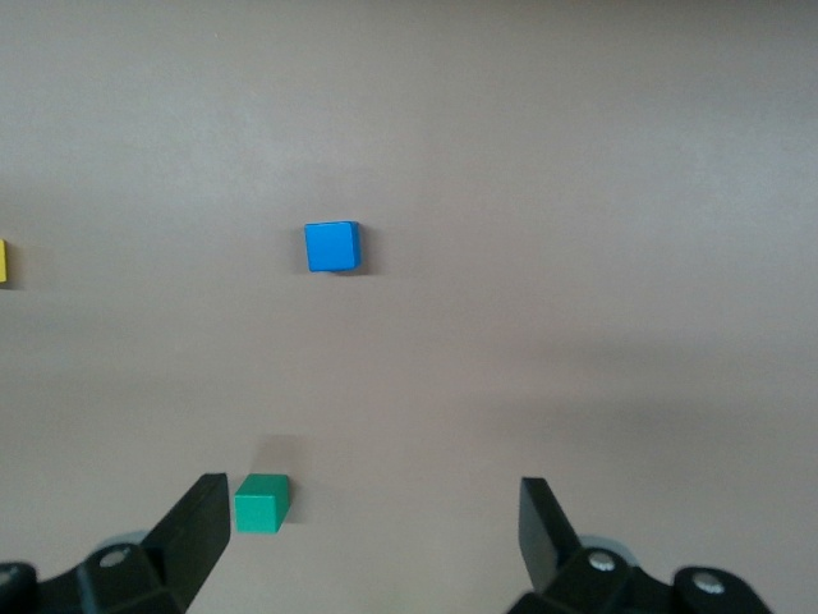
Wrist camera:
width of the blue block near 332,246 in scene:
2.2 inches
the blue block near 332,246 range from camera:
20.1 inches
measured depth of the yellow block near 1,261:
22.6 inches
